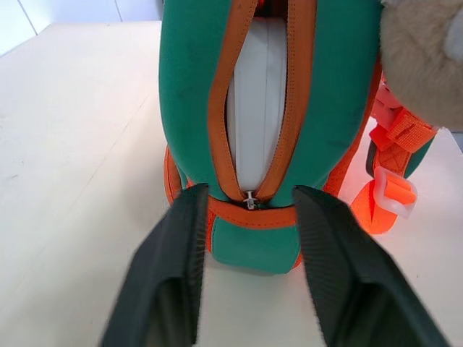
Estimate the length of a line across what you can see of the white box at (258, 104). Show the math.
Real span: about 2.1 cm
Endpoints: (227, 102), (283, 107)
Apparent span = sqrt((283 - 227)^2 + (107 - 102)^2) = 56 px
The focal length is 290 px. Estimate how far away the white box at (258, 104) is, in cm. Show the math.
Depth = focal length * real span / apparent span = 290 * 2.1 / 56 = 10.9 cm
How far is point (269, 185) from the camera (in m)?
0.124
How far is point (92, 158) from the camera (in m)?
0.323
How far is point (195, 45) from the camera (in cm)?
9.4
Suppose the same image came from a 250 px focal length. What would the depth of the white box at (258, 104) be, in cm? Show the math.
Depth = focal length * real span / apparent span = 250 * 2.1 / 56 = 9.4 cm
